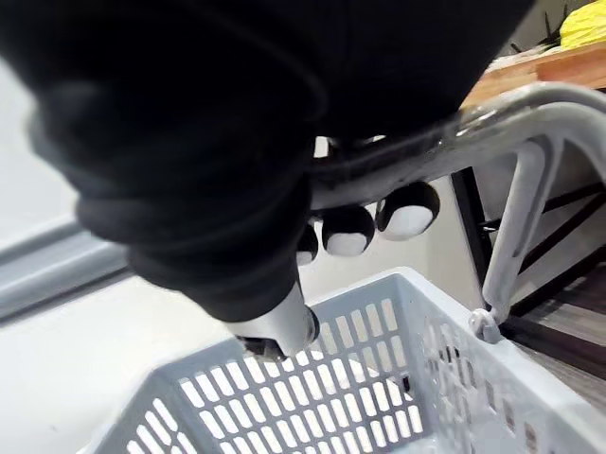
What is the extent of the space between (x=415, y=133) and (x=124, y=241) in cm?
7.6

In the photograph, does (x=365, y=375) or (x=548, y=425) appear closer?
(x=548, y=425)

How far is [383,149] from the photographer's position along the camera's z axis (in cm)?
7.8

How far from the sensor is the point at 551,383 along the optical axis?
11.7 cm

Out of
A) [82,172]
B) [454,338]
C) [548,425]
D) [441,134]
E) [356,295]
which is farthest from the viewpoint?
[356,295]

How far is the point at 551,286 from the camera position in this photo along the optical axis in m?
0.815

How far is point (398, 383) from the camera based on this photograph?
0.295 meters

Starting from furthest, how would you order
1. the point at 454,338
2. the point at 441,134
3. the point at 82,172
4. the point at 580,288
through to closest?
the point at 580,288 > the point at 454,338 > the point at 441,134 > the point at 82,172

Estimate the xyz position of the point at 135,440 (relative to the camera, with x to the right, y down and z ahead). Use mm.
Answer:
(-130, 166, 232)

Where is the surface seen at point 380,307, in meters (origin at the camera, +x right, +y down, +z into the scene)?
(0.080, 0.066, 0.271)

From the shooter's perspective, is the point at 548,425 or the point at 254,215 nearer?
the point at 254,215

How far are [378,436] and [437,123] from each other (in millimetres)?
329

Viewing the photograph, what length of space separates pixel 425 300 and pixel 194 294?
0.191 metres

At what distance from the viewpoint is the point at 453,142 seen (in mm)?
76

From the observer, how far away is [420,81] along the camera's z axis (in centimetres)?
6.3

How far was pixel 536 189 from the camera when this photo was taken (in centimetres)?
9.6

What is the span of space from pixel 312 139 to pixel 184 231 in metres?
0.035

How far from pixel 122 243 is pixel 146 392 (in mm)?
256

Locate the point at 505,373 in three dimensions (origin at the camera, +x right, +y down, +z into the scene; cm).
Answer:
(10.0, 6.4, 13.6)

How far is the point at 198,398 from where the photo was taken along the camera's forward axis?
0.944 feet

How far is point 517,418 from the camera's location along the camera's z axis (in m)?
0.135

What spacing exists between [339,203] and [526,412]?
13.2 cm
